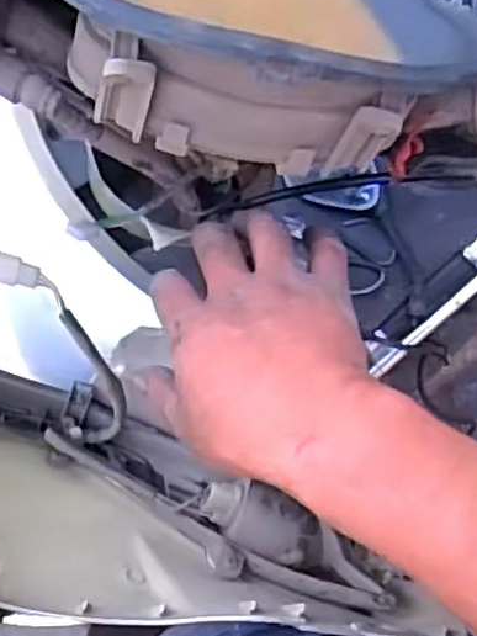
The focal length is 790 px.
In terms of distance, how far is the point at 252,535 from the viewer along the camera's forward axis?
1.572ft

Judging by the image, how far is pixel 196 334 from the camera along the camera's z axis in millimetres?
398

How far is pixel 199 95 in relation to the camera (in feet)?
1.276

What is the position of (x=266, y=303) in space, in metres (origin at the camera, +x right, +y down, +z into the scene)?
(0.013, -0.005, 0.401)

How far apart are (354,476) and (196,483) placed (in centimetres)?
21.7

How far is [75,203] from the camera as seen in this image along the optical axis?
0.555 meters

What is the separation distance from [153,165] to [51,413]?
184mm

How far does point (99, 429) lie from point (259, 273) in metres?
0.189

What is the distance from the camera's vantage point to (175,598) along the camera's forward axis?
0.415 meters

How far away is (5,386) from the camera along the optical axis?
0.525 meters

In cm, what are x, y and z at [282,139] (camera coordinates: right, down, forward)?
(1.9, -8.3, 40.6)

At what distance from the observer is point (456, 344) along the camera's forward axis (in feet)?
4.891

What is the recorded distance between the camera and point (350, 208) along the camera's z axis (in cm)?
112.4

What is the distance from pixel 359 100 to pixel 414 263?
76.2 cm

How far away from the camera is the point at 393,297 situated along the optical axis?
44.80 inches

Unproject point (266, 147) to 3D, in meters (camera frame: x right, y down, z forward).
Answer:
(0.012, -0.081, 0.408)

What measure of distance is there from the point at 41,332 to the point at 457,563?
35.1cm
